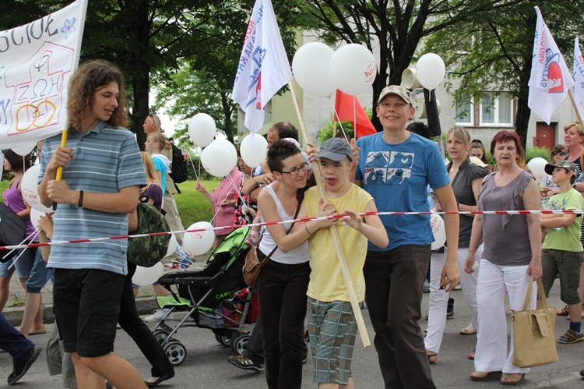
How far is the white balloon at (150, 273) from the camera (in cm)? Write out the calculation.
Opposite edges: (132, 277), (164, 272)
Physical size ≈ 30.6 cm
Size in the image = √((164 − 132)² + (277 − 272)²) = 32 px
Focal length ≈ 690 px
Depth = focal length × physical size / size in the image = 690 × 30.6 / 32 = 659.8 cm
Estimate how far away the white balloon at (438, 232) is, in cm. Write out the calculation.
Opposite edges: (436, 213), (437, 250)
Physical size ≈ 35.5 cm
Size in the image = √((437 − 436)² + (250 − 213)²) = 37 px
Depth = focal length × physical size / size in the image = 690 × 35.5 / 37 = 662.0 cm
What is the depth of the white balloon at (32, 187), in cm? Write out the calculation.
Opposite edges: (32, 165), (45, 212)
Physical size ≈ 40.1 cm
Size in the image = √((45 − 32)² + (212 − 165)²) = 49 px
Depth = focal length × physical size / size in the image = 690 × 40.1 / 49 = 564.7 cm
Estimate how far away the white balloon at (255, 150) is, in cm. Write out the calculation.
Opposite edges: (253, 133), (253, 168)
Physical size ≈ 33.4 cm
Size in the image = 168 − 133 = 35 px
Depth = focal length × physical size / size in the image = 690 × 33.4 / 35 = 658.5 cm
